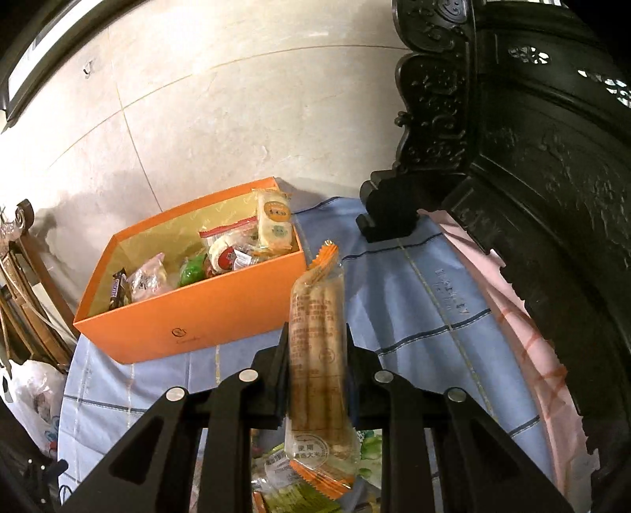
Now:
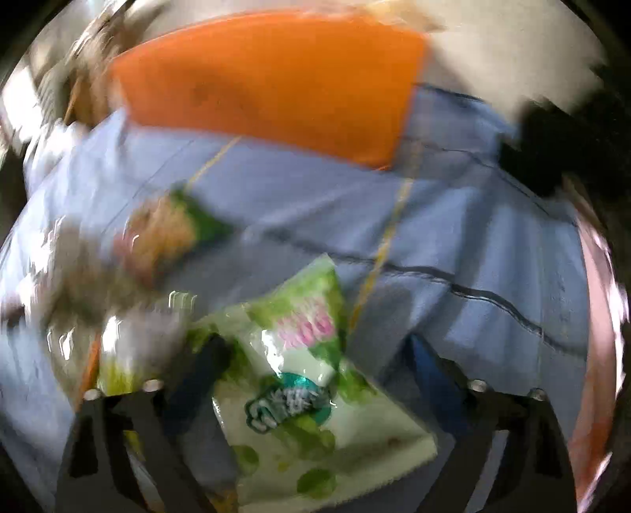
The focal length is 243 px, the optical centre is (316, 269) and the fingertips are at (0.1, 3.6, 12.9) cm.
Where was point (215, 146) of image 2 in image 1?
[212, 355]
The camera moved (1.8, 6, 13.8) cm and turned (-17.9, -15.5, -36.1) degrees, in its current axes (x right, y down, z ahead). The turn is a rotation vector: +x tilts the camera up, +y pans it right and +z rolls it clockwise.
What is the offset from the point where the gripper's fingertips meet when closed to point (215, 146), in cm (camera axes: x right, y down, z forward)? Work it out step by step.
Same point in image 1: (212, 355)
Lens distortion: too large to triangulate
Depth: about 19.2 cm
Right of the camera: about -9.5 cm
Down from the camera: about -11.5 cm
Offset = (right, down, depth) - fingertips = (-9.5, -11.5, 19.2) - (0.1, 3.6, 12.9) = (-9.6, -15.1, 6.3) cm
Between the fingers? no
